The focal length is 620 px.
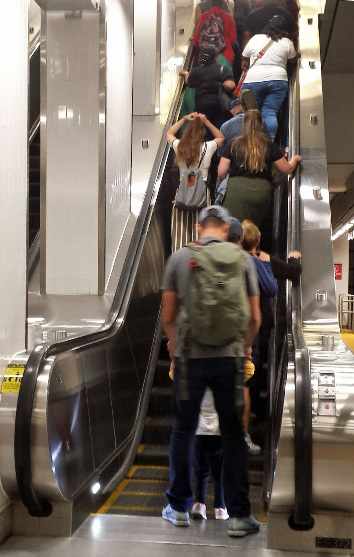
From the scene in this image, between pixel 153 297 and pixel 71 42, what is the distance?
2434 mm

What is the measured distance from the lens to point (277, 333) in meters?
5.28

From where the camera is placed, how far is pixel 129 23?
6152 millimetres

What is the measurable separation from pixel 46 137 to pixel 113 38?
113 centimetres

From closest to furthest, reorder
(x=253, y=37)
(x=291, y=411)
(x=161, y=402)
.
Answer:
(x=291, y=411) → (x=161, y=402) → (x=253, y=37)

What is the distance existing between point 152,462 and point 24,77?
281cm

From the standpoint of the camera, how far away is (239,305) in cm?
290

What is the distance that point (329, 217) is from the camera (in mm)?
5156

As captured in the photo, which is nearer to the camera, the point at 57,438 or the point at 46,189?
the point at 57,438

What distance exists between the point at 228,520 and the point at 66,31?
13.7ft

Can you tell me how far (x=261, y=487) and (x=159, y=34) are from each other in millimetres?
6055

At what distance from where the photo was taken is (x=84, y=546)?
2951 mm

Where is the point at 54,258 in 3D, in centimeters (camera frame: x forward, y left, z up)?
(532, 105, 18)

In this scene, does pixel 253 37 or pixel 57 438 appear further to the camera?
pixel 253 37

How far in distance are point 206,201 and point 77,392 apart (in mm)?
2891

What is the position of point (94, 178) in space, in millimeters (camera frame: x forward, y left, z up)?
(5305, 714, 860)

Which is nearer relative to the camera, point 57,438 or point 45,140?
point 57,438

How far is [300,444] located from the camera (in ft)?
9.52

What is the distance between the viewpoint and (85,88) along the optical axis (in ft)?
17.5

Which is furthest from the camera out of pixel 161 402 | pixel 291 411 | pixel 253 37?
pixel 253 37

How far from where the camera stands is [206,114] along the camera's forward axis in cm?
748

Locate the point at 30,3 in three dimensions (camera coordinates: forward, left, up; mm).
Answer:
(8977, 2126, 4002)

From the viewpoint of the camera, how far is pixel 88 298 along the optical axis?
522cm
